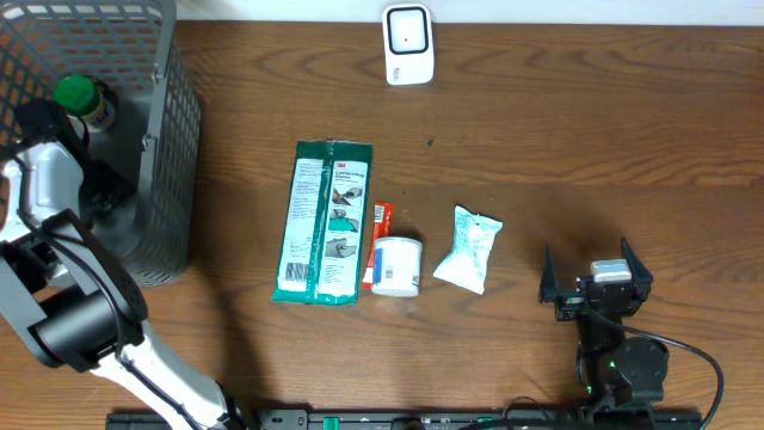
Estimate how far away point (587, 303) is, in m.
0.69
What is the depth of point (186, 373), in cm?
64.5
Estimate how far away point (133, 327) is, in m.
0.52
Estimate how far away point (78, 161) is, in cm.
65.3
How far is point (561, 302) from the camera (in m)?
0.70
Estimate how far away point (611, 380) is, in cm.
62.5
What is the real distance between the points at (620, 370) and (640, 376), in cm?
2.0
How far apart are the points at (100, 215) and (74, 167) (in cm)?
20.7
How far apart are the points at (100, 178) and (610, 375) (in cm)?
71.0
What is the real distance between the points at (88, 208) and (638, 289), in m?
0.77
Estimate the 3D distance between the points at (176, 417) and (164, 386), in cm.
5.9
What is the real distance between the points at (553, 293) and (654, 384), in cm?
16.7
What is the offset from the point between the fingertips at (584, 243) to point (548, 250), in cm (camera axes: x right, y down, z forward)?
-5.2, 1.0, -0.5
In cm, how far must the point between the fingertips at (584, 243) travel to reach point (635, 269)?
8.0
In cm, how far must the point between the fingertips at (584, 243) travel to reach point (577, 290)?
9.0
